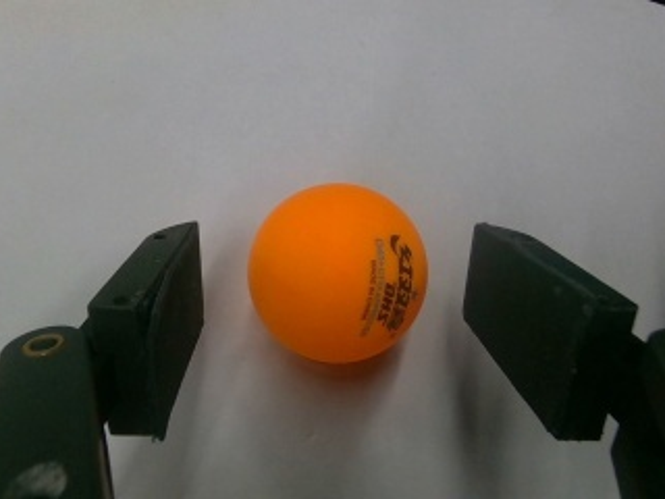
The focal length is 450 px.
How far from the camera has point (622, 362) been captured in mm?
71

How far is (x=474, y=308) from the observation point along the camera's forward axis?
103 mm

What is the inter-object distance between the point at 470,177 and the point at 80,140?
12.2 cm

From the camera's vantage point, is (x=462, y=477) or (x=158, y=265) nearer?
(x=158, y=265)

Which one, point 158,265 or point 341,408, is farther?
point 341,408

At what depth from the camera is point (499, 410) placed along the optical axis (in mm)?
118

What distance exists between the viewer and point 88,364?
5.8 centimetres

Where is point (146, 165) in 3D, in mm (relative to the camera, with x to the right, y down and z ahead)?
(-55, -25, 127)

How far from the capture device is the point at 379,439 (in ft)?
0.355

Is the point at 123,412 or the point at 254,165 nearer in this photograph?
the point at 123,412

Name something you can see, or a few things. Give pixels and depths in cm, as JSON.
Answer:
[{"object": "orange ball", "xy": [339, 273], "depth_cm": 8.6}]

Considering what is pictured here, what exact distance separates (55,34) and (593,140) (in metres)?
0.192

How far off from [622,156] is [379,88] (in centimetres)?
9.1

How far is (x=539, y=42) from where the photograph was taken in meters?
0.192

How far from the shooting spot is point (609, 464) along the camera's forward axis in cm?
11.8

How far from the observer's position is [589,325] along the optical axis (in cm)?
7.0

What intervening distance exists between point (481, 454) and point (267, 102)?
119mm

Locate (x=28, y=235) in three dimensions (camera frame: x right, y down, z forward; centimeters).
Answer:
(-7.9, -0.4, 11.0)
